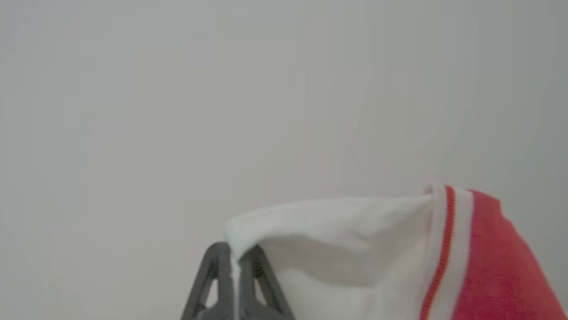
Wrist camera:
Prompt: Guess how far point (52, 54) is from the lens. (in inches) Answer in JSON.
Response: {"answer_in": 12.7}

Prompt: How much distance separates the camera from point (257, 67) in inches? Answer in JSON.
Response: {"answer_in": 14.3}

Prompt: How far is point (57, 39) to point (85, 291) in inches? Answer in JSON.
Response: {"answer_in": 8.4}

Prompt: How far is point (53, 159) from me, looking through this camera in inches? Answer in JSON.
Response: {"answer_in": 12.5}

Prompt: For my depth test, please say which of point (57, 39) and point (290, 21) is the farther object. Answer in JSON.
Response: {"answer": "point (290, 21)"}

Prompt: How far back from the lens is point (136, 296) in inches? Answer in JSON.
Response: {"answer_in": 13.1}

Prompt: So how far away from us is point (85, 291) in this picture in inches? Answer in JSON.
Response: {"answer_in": 12.3}

